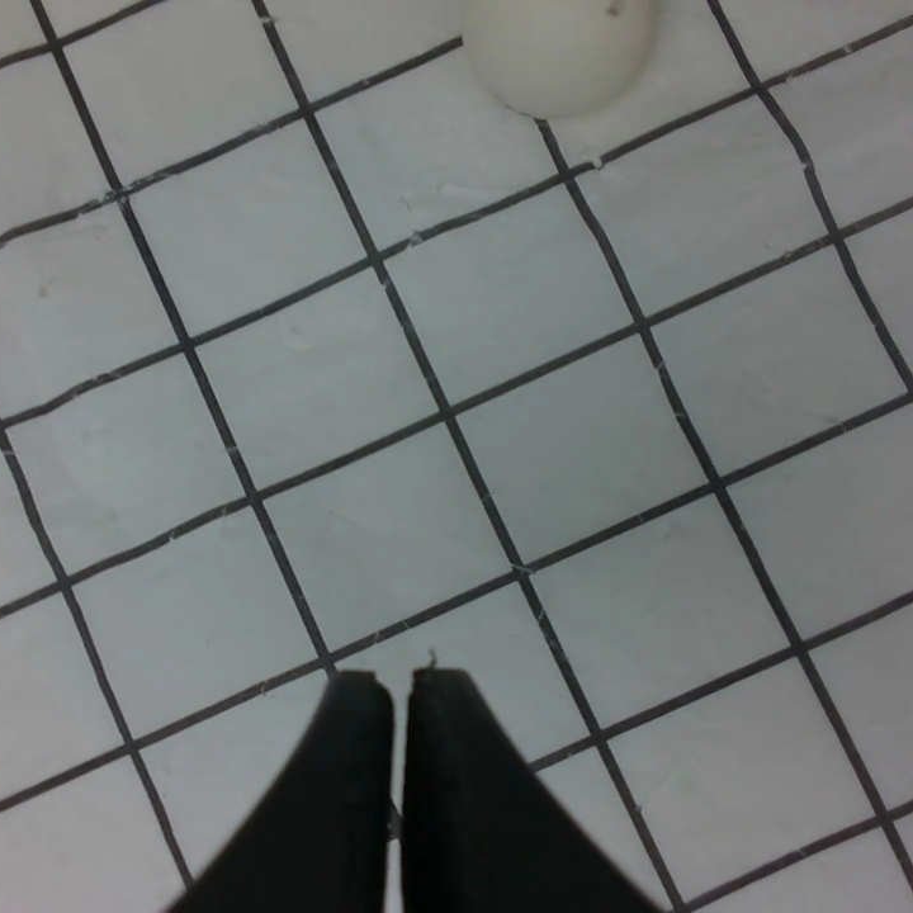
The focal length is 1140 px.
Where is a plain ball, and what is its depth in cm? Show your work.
Pixel: (554, 48)
Endpoints: (471, 58), (646, 58)
Apparent span = 646 − 471 = 175 px
True span ≈ 4.1 cm
Distance from the camera = focal length × true span / apparent span = 1140 × 4.1 / 175 = 26.7 cm
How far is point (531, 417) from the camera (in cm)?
26.3
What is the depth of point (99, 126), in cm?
27.7
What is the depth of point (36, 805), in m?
0.26
